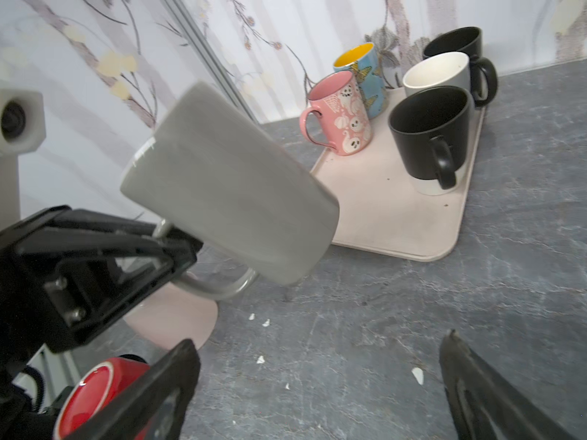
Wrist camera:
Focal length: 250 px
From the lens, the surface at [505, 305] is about 8.3 inches away.
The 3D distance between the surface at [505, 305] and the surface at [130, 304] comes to 11.8 inches.
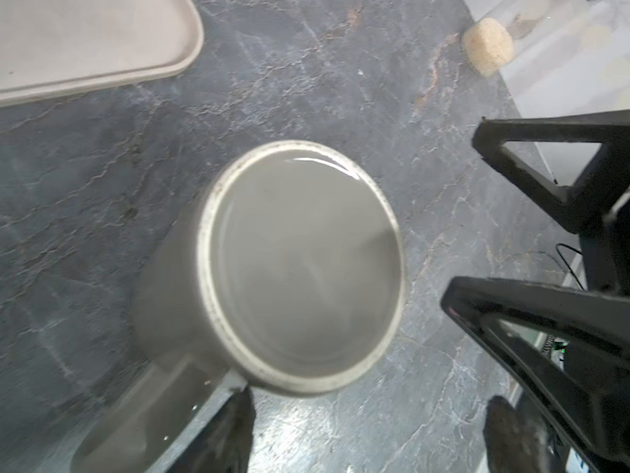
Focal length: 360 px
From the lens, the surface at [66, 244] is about 7.3 inches away.
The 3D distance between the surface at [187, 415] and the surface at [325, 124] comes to 8.5 inches.
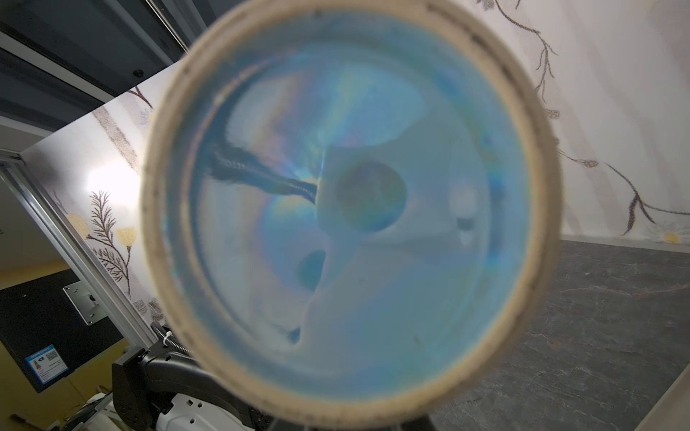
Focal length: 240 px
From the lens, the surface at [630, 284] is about 17.4 inches away.
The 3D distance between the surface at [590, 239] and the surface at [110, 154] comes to 48.1 inches.
